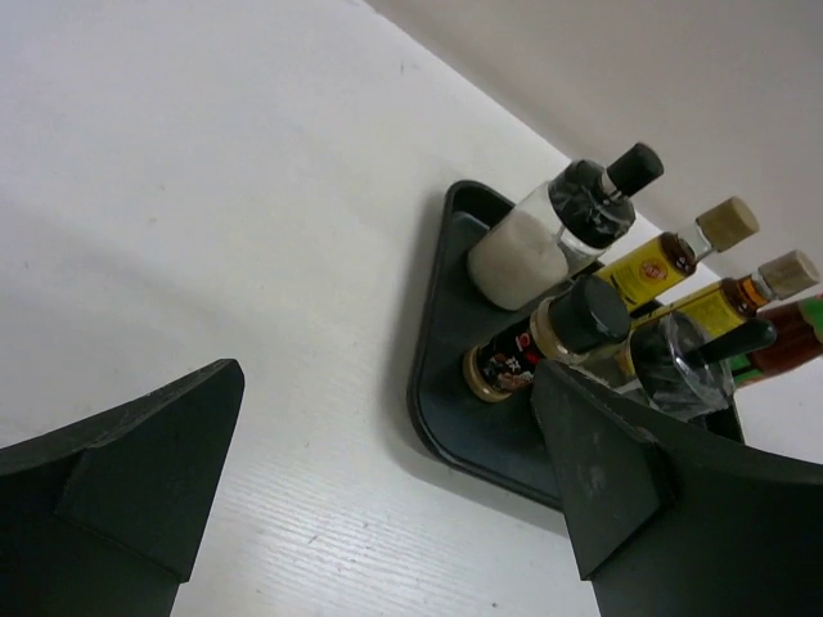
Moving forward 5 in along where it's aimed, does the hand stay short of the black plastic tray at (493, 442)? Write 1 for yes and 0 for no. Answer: 0
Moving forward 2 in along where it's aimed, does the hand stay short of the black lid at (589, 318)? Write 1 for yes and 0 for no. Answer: 1
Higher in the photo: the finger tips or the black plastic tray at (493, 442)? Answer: the finger tips
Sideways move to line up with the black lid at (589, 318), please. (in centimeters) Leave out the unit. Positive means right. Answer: +10.2
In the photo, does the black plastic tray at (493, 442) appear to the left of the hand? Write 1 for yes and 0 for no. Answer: 0
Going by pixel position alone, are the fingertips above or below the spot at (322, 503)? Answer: above
